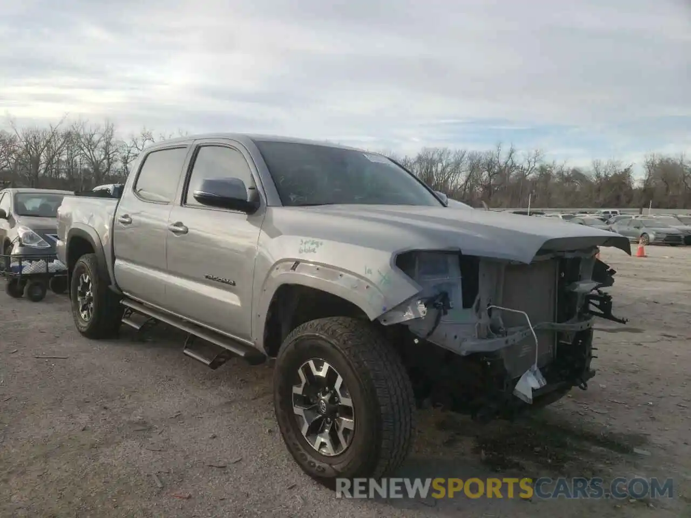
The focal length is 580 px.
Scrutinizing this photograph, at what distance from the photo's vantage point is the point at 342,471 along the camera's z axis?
2.98 meters

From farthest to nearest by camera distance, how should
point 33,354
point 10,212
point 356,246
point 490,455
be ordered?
1. point 10,212
2. point 33,354
3. point 490,455
4. point 356,246

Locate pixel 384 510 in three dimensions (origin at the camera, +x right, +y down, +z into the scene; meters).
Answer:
(0.20, 1.27, 2.92)

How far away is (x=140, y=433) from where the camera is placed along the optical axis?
3703 mm

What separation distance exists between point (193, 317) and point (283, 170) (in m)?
1.27

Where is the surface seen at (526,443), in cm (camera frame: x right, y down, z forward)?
(117, 120, 373)

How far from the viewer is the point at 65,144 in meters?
64.4

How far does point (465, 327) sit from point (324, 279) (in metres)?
0.77

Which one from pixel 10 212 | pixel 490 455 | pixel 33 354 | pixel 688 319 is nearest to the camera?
pixel 490 455

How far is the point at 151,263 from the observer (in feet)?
15.3

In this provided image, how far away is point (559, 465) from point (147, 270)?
338cm

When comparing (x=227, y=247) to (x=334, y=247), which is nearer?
(x=334, y=247)

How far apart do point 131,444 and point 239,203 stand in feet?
5.29

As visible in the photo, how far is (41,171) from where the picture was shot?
6281 centimetres

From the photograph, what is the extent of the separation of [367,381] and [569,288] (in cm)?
142

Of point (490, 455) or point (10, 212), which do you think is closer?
point (490, 455)

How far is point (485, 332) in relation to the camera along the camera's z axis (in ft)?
9.49

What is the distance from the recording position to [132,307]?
5137 mm

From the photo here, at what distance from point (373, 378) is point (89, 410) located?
7.69 feet

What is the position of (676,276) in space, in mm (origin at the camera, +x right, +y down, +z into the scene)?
(7122, 378, 12438)

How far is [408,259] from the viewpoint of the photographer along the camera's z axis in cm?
286

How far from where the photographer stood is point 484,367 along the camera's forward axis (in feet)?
9.61
